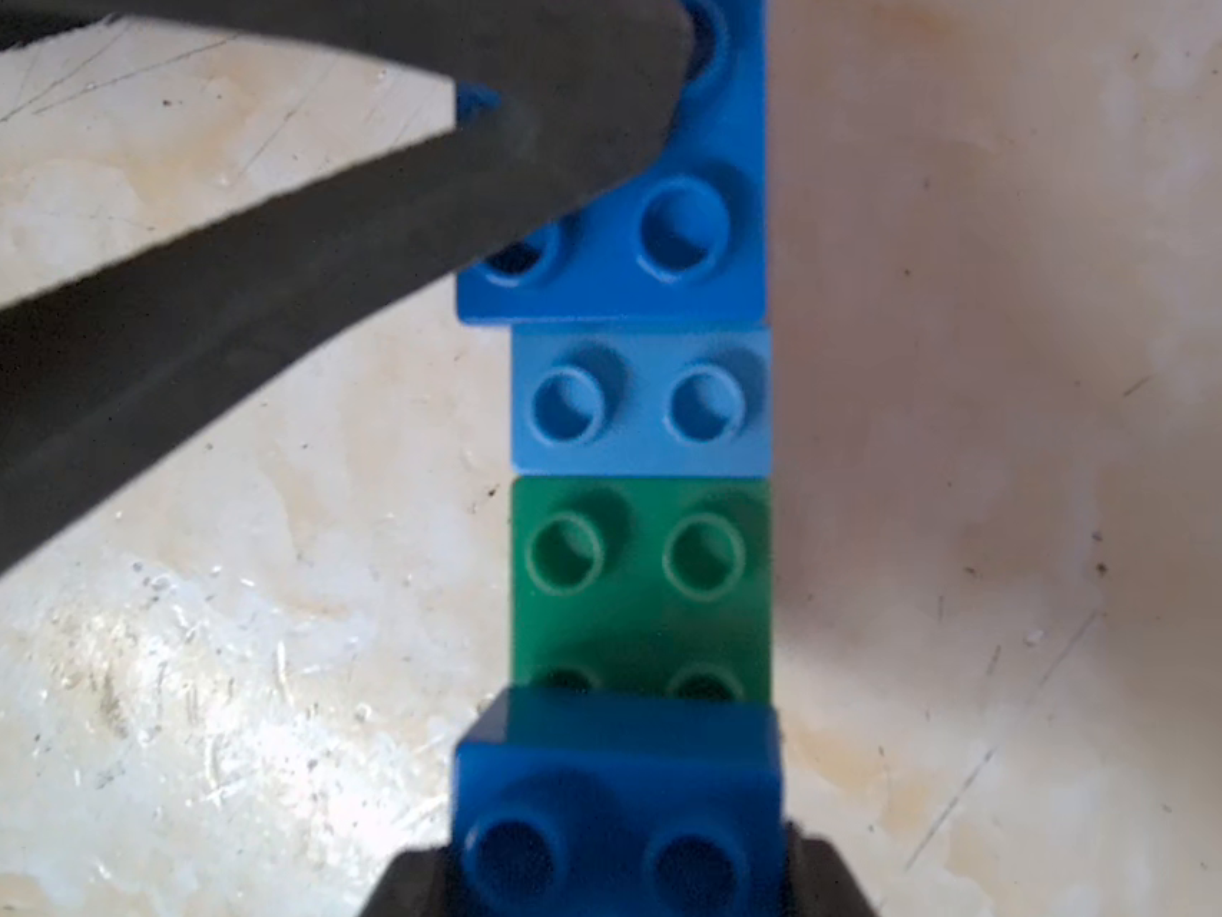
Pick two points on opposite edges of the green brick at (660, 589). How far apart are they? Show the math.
Actual size: about 2.9 cm
Edge pixels: (511, 587), (771, 592)
Apparent size = sqrt((771 - 511)^2 + (592 - 587)^2) = 260 px
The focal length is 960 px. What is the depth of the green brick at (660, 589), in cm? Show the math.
Depth = focal length * actual size / apparent size = 960 * 2.9 / 260 = 10.7 cm
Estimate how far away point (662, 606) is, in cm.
10.6
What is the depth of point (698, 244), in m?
0.10
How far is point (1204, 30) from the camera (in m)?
0.18
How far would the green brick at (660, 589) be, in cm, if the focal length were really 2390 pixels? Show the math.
Depth = focal length * actual size / apparent size = 2390 * 2.9 / 260 = 26.7 cm
